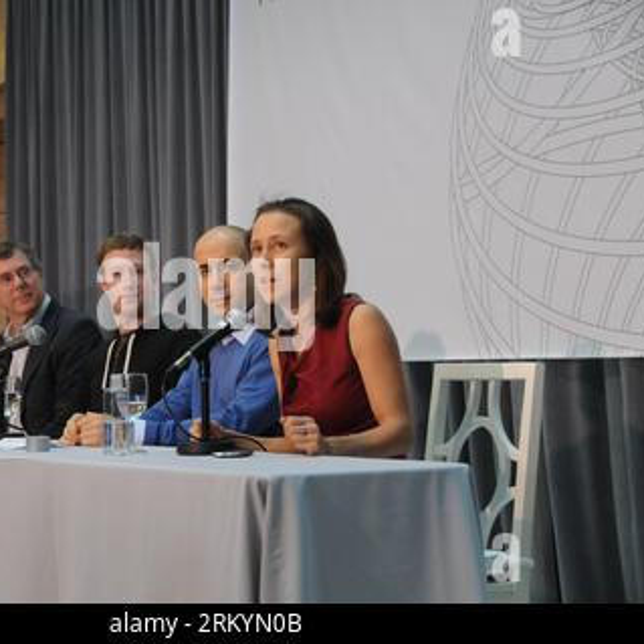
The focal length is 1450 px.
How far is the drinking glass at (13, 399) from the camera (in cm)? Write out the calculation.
Edges: (12, 375), (12, 429)
Physical size across the line of sight ≈ 13.5 cm
Apparent size = 429 - 375 = 54 px
Distance = focal length × physical size / apparent size = 1450 × 13.5 / 54 = 362.5 cm
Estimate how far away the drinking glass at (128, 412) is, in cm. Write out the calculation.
Edges: (128, 372), (128, 450)
Physical size across the line of sight ≈ 15.3 cm
Apparent size = 450 - 372 = 78 px
Distance = focal length × physical size / apparent size = 1450 × 15.3 / 78 = 284.4 cm
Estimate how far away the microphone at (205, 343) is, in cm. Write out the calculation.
Edges: (179, 371), (246, 311)
Physical size across the line of sight ≈ 16.9 cm
Apparent size = √((246 - 179)² + (371 - 311)²) = 90 px
Distance = focal length × physical size / apparent size = 1450 × 16.9 / 90 = 272.3 cm
